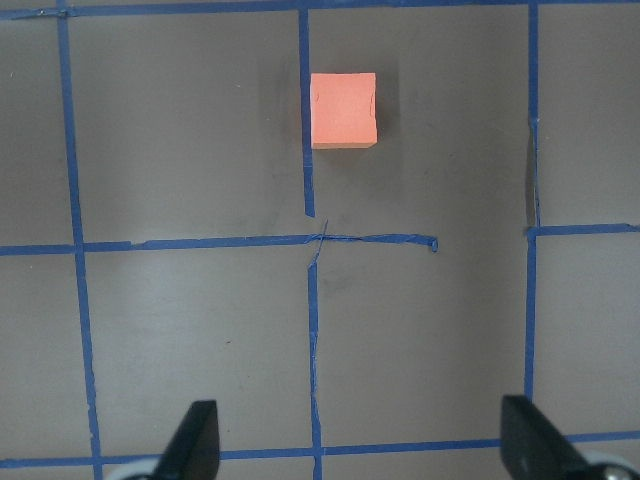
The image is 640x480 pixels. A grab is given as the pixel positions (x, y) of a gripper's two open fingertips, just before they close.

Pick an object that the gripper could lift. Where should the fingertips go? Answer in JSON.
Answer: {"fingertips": [[300, 113], [381, 113]]}

